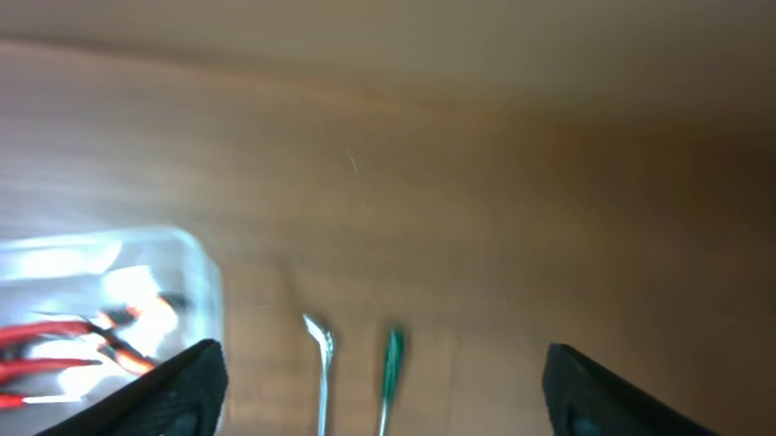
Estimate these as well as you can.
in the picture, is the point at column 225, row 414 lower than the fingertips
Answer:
Yes.
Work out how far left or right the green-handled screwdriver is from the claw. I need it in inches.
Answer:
0.3 inches to the right.
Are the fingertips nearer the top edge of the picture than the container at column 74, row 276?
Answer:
No.
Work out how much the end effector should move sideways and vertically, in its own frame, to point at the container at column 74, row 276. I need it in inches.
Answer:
12.2 inches to the left and 5.7 inches down.
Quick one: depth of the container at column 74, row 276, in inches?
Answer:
15.3 inches.
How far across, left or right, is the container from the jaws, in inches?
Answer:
12.2 inches to the left.
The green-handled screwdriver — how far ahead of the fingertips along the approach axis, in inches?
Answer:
9.1 inches.
